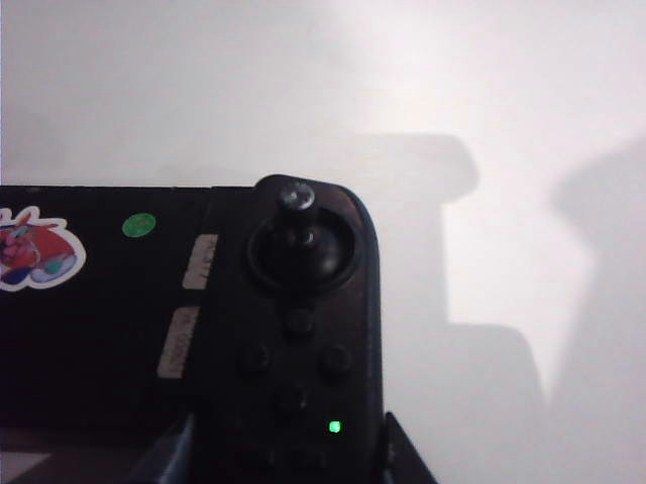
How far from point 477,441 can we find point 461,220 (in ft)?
0.253

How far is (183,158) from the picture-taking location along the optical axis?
0.646ft

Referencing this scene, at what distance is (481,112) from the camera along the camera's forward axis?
204mm

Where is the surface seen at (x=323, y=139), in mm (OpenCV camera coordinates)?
(-2, -44, 199)

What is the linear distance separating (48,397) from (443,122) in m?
0.173

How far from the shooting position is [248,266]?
11.5cm

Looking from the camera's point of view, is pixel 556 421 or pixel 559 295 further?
pixel 559 295

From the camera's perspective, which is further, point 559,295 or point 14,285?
point 559,295

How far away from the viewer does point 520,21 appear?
24.0 centimetres

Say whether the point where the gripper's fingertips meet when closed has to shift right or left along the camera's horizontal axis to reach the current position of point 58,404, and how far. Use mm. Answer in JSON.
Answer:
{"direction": "left", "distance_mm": 56}

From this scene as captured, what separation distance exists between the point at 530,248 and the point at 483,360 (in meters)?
0.047

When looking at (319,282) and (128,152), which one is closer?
(319,282)

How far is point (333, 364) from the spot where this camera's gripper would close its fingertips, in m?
0.015

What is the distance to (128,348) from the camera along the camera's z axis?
0.118 meters

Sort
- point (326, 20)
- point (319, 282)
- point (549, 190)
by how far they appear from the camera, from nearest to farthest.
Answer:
1. point (319, 282)
2. point (549, 190)
3. point (326, 20)

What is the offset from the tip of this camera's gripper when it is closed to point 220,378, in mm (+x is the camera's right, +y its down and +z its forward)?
(-15, -7, 5)

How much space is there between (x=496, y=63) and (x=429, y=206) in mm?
95

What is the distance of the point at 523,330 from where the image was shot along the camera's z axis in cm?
14.7

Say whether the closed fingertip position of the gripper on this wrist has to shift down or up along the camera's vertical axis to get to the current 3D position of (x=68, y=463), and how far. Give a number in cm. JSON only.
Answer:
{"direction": "down", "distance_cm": 2.6}

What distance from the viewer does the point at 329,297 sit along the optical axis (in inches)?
4.34

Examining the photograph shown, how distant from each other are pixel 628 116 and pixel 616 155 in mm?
26

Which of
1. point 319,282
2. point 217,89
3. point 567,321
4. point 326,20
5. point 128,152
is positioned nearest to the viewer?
point 319,282

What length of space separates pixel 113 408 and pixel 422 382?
3.35 inches

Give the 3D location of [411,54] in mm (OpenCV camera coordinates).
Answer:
(41, -92, 229)

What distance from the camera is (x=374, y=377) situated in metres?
0.099

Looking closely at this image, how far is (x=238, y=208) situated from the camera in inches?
5.44

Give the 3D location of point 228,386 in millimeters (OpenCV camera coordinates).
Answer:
(-22, 32, 99)
